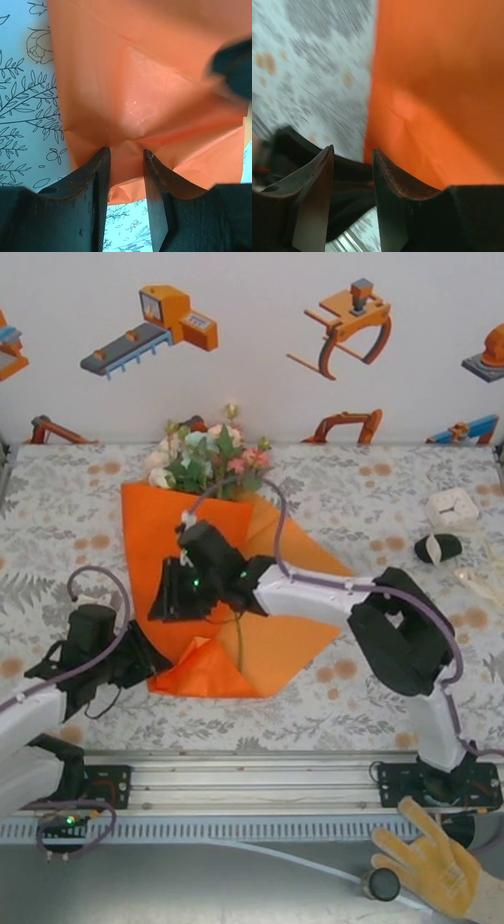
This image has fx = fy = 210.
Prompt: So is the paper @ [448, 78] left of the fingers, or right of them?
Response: The paper @ [448, 78] is positioned to the gripper's right.

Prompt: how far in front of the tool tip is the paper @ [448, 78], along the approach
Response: The approach depth from the fingertips to the paper @ [448, 78] is about 4.8 cm.

